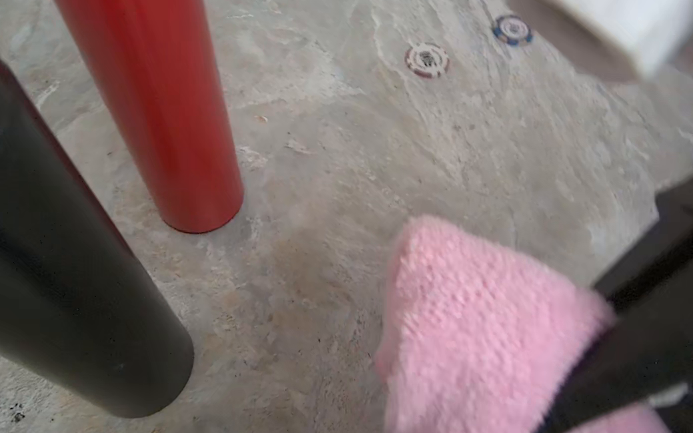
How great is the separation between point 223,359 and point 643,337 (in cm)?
23.8

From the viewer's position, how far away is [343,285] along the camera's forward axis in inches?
12.00

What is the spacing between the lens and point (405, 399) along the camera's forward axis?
10.5 centimetres

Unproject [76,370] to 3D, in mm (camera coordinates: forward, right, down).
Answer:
(179, -112, 60)

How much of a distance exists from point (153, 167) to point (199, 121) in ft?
0.138

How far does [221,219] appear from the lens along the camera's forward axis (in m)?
0.316

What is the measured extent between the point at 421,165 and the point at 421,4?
0.193 metres

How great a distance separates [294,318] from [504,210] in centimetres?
17.7

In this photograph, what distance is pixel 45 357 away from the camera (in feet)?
0.534

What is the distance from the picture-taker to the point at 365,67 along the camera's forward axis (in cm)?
41.9

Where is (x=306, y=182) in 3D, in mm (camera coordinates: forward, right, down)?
(349, -32, -22)

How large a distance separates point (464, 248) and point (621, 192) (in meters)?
0.310

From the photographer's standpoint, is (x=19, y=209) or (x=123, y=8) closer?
(x=19, y=209)

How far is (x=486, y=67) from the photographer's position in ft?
1.402

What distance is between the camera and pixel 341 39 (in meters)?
0.437

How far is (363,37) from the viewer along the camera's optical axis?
44.0 cm

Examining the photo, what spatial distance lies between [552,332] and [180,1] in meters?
0.195

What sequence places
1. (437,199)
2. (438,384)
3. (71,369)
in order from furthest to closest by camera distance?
(437,199), (71,369), (438,384)

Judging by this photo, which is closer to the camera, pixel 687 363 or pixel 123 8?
pixel 687 363

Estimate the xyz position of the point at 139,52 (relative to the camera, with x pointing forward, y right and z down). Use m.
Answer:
(0.207, -0.093, -0.067)

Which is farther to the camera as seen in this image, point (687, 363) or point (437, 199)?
point (437, 199)

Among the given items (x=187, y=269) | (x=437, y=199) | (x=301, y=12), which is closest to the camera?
(x=187, y=269)

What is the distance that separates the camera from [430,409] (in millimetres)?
105
